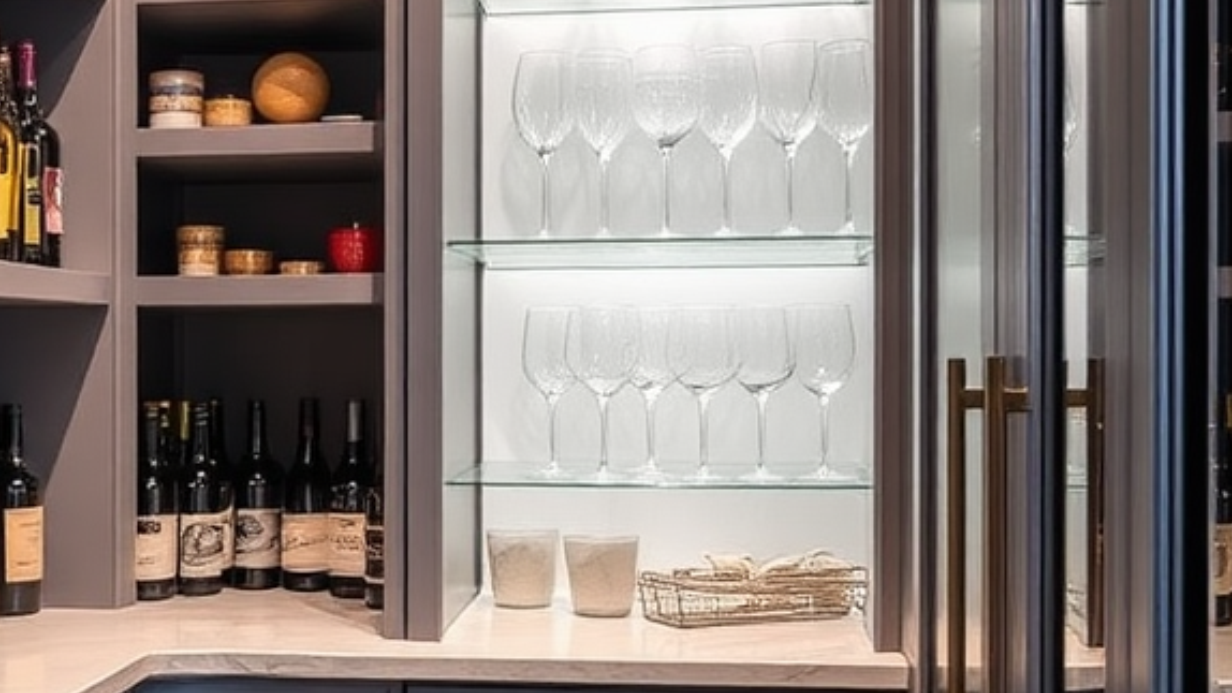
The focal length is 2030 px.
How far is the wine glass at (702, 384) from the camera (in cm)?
286.9
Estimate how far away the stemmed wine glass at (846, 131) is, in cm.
275.8
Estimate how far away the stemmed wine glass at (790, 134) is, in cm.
278.1
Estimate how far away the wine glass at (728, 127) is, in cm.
279.3
